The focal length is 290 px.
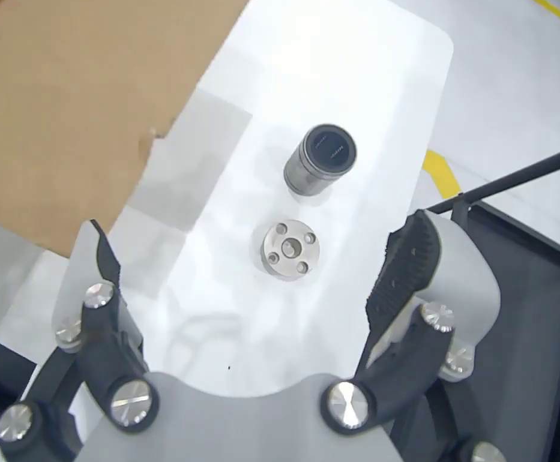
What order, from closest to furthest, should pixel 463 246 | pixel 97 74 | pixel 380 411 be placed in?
pixel 380 411 → pixel 463 246 → pixel 97 74

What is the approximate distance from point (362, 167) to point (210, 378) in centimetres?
27.6

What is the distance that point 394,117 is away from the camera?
361mm

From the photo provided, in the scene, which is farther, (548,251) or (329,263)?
(548,251)

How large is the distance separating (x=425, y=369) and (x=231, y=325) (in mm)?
237

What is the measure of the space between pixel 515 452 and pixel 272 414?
2.482 feet

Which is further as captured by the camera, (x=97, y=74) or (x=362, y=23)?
(x=362, y=23)

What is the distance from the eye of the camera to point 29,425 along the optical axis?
0.205 ft

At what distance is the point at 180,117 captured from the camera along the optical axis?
0.989 feet

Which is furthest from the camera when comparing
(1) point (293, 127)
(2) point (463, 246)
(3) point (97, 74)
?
(1) point (293, 127)

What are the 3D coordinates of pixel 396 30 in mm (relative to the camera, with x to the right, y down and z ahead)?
(166, -284, 389)

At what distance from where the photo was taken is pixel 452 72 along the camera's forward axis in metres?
1.31

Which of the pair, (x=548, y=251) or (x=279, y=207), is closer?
(x=279, y=207)

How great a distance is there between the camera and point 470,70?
4.385 ft

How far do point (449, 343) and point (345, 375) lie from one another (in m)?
0.25

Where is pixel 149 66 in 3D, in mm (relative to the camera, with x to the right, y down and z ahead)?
(-73, -90, 144)

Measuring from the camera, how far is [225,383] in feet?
0.90

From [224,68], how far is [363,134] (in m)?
0.19

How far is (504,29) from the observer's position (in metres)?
1.47

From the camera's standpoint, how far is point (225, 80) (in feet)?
1.05

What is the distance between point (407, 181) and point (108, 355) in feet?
1.15

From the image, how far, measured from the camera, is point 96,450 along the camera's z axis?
4.9 cm

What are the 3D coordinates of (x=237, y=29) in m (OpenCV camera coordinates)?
(-0.053, -0.253, 0.333)
